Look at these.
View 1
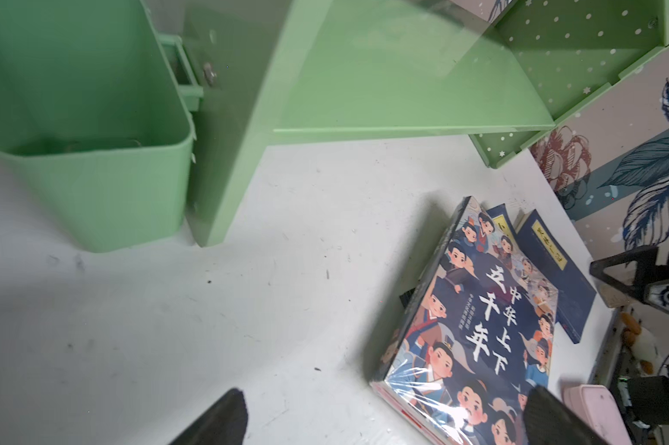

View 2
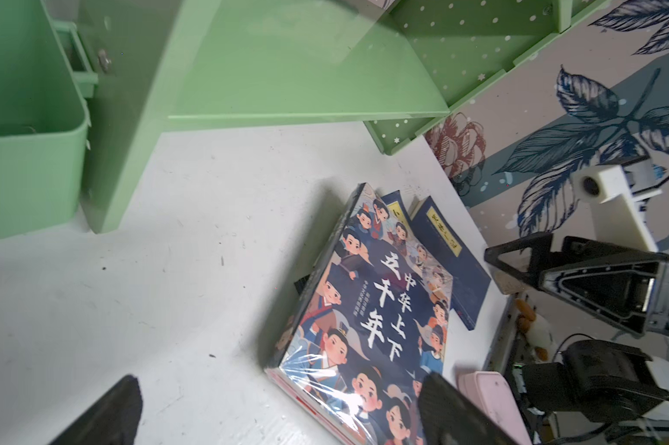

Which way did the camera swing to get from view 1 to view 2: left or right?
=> Right.
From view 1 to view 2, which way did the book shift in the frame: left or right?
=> Left.
